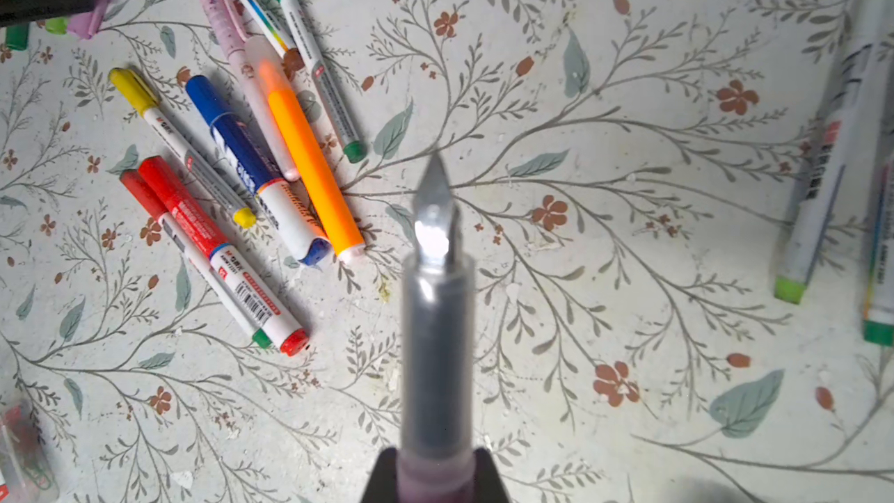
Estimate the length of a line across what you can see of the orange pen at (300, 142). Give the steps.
Physical size ≈ 13.4 cm
Endpoints: (251, 37), (355, 259)
Size in the image = sqrt((355 - 251)^2 + (259 - 37)^2) = 245 px
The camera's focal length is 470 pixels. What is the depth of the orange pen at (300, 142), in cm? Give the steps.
Distance = focal length * physical size / size in the image = 470 * 13.4 / 245 = 25.7 cm
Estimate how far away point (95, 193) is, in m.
0.311
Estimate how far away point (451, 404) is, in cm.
6.6
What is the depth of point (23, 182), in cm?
33.3
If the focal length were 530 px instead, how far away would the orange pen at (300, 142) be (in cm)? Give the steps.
Distance = focal length * physical size / size in the image = 530 * 13.4 / 245 = 29.0 cm
